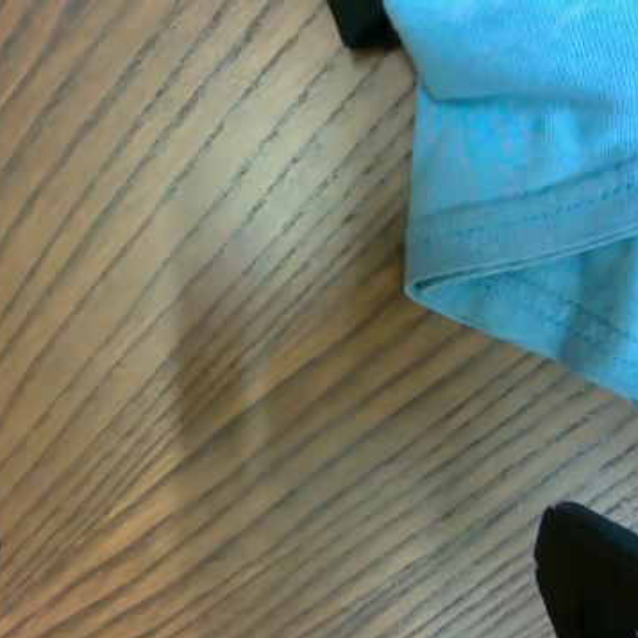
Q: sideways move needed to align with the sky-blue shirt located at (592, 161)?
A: About 7.5 cm to the right.
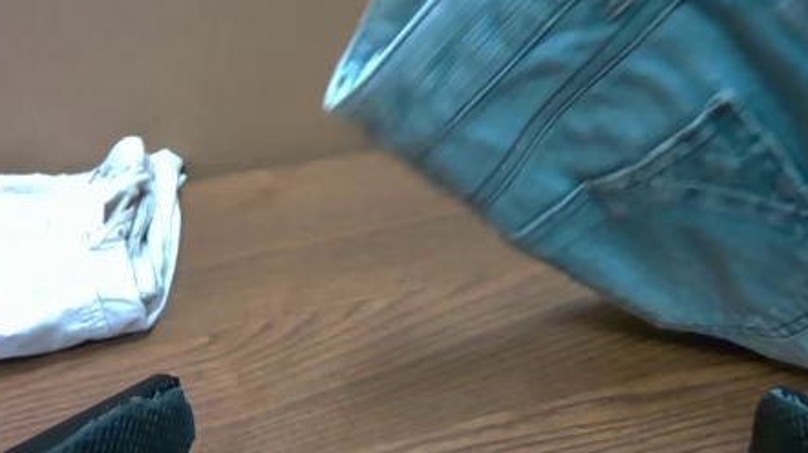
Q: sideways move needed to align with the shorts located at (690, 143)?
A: About 8.5 cm to the right.
